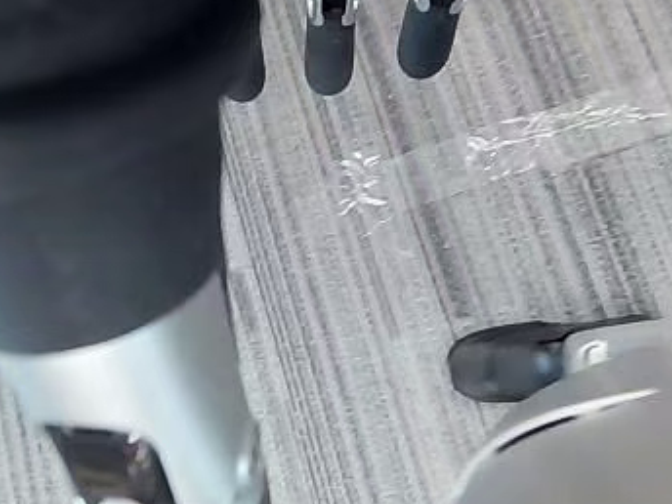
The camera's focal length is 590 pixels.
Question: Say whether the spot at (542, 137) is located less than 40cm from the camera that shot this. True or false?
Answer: false

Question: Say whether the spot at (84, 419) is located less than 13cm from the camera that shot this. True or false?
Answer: true

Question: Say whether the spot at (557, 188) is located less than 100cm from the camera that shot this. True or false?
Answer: true

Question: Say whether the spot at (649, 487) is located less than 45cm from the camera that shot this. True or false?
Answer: true

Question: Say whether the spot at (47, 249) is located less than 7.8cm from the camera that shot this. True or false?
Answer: true

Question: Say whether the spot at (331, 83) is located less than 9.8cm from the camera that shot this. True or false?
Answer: false

